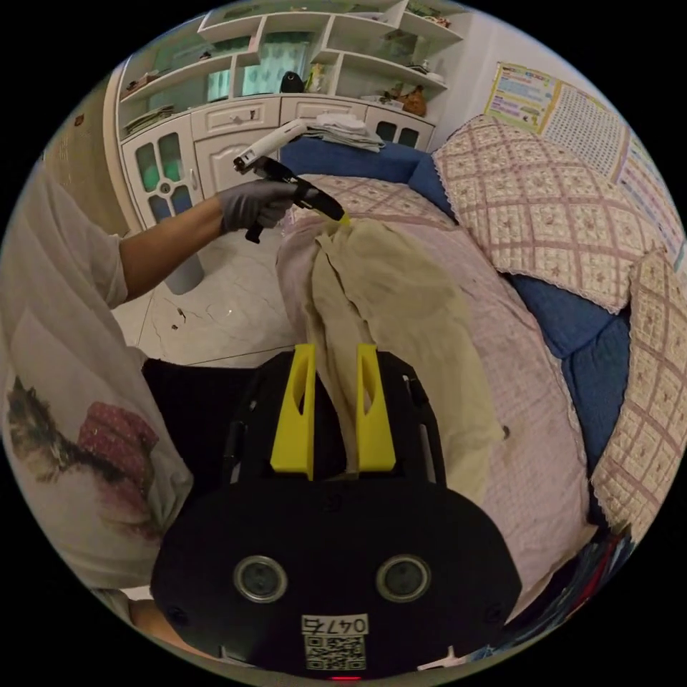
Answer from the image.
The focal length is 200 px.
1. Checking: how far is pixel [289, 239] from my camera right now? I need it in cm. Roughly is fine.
51 centimetres
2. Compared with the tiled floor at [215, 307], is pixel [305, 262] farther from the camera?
Nope
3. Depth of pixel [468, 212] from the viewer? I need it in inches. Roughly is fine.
23 inches
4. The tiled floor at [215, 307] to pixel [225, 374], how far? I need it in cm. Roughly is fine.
100 centimetres
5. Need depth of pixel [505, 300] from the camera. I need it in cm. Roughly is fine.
47 centimetres
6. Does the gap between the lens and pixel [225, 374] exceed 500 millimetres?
Nope
